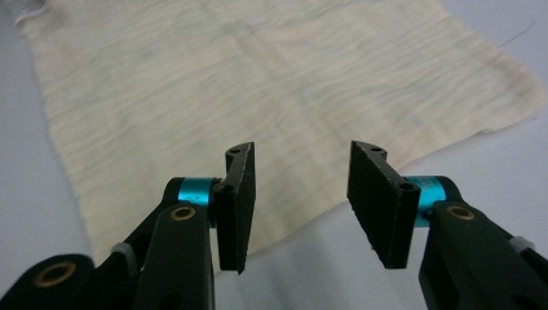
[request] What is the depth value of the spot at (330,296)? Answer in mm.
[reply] 127 millimetres.
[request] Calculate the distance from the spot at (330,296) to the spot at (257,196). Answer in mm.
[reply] I get 59 millimetres.
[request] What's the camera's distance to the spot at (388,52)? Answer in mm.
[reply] Its depth is about 202 millimetres.
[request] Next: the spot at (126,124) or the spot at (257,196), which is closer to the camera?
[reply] It's the spot at (257,196).
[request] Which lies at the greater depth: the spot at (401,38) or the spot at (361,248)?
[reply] That's the spot at (401,38).
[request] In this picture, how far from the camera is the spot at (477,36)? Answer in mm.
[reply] Maybe 207 millimetres.
